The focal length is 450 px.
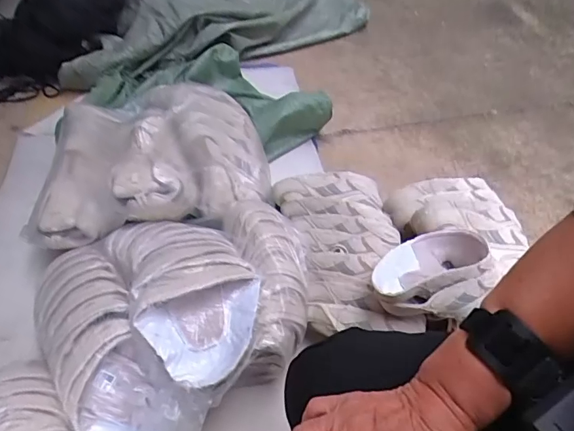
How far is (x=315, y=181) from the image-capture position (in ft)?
3.049

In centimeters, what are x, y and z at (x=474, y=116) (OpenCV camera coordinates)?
(53.0, -27.9, 127.9)

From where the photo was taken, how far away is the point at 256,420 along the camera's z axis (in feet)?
2.331

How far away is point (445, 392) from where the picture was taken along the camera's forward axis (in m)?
0.305

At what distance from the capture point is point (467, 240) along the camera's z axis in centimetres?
78.4

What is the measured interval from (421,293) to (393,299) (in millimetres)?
54

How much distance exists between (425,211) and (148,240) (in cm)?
49.0

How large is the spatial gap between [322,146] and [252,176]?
0.323 metres

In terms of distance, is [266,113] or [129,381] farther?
[266,113]

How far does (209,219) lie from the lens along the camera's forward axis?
0.894 meters

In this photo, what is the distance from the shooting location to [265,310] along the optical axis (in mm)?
666

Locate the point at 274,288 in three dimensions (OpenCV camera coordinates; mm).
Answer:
(-19, 112, 696)

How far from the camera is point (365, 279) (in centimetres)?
74.8

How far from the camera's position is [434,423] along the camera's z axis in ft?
0.969

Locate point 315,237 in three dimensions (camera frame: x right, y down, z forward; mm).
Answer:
(54, 41, 839)

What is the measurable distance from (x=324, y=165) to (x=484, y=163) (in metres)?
0.400

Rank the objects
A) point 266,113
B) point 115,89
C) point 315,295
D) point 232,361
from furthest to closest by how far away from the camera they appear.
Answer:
point 115,89 → point 266,113 → point 315,295 → point 232,361

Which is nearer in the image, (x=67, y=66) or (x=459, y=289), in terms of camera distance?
(x=459, y=289)

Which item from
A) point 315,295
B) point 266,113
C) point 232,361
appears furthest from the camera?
point 266,113

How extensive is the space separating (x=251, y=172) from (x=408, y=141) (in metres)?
0.486

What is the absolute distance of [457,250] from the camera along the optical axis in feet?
2.594

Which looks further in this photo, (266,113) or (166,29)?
(166,29)

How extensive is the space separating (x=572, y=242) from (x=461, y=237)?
49.2 centimetres
